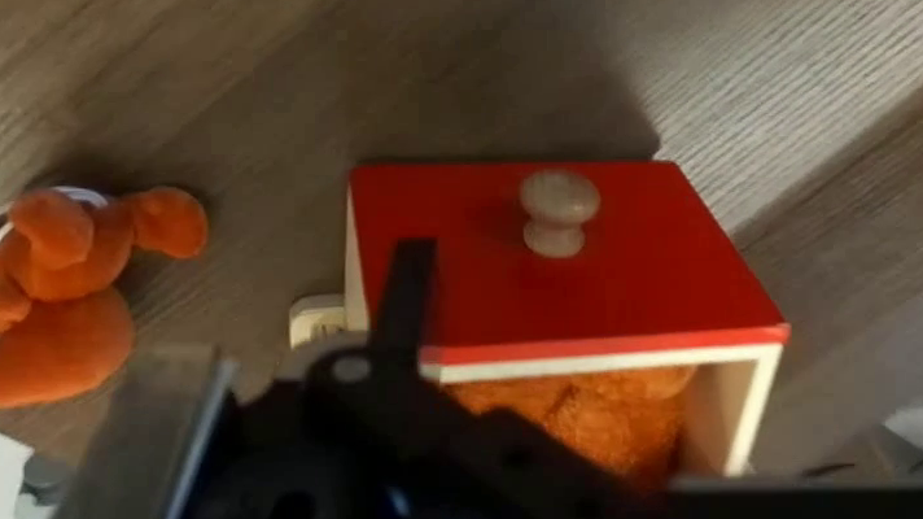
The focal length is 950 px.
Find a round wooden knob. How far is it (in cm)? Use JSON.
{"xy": [558, 192], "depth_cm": 28.2}
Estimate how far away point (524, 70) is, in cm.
31.0
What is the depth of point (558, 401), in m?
0.303
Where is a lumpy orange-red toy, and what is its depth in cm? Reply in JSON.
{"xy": [51, 309], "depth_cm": 28.1}
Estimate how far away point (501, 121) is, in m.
0.319
